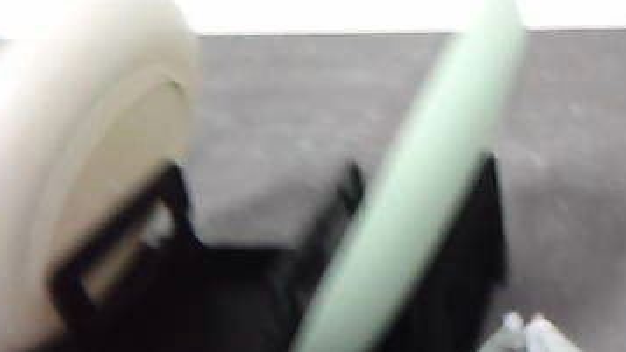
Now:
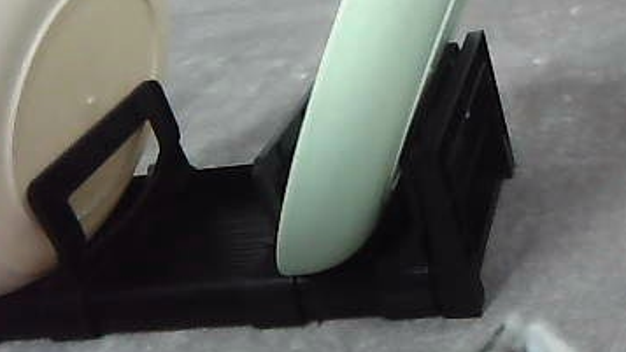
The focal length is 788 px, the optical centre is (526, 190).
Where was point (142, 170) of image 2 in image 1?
[152, 242]
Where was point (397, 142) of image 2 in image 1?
[408, 281]
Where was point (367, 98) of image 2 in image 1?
[388, 248]
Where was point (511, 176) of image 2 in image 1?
[505, 284]
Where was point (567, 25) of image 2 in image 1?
[567, 126]
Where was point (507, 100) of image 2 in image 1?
[507, 205]
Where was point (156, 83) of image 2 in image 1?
[178, 167]
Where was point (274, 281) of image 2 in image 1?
out of view
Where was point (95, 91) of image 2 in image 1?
[121, 177]
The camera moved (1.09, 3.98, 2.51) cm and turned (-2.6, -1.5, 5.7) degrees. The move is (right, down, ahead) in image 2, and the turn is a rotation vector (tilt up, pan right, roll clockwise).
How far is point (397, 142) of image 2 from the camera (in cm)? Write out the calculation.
Same point in image 1: (408, 281)
Lens distortion: small
Without the rotation = (408, 281) rotated by (2.6, 1.5, -5.7) degrees = (437, 255)
Disparity in y = 255 - 142 = 113 px
Pixels from centre = 255 - 190 = 65 px
Depth = (focal length × move down - pixels from centre × move ahead) / disparity = (788 × 3.98 - 65 × 2.51) / 113 = (3136.24 - 163.15) / 113 = 2973.09 / 113 = 26.3 cm
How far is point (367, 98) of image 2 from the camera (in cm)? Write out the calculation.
Same point in image 1: (388, 248)
Lens distortion: small
Without the rotation = (388, 248) rotated by (2.6, 1.5, -5.7) degrees = (414, 224)
Disparity in y = 224 - 98 = 126 px
Pixels from centre = 224 - 190 = 34 px
Depth = (focal length × move down - pixels from centre × move ahead) / disparity = (788 × 3.98 - 34 × 2.51) / 126 = (3136.24 - 85.34) / 126 = 3050.9 / 126 = 24.2 cm
